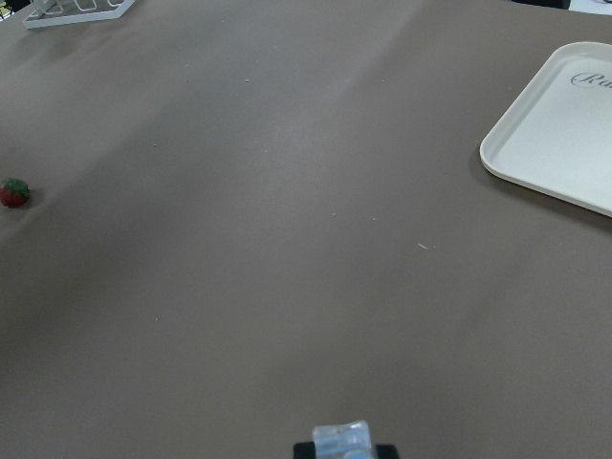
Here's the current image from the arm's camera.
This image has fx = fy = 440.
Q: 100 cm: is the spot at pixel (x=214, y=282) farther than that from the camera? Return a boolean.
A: false
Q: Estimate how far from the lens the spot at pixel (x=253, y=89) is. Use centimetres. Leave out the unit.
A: 57.4
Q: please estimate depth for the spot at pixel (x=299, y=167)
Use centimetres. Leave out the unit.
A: 46.3
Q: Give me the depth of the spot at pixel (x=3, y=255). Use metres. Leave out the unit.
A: 0.475
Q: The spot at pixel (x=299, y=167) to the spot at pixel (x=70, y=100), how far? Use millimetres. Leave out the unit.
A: 417
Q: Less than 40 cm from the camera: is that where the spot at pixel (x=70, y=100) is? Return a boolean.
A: false
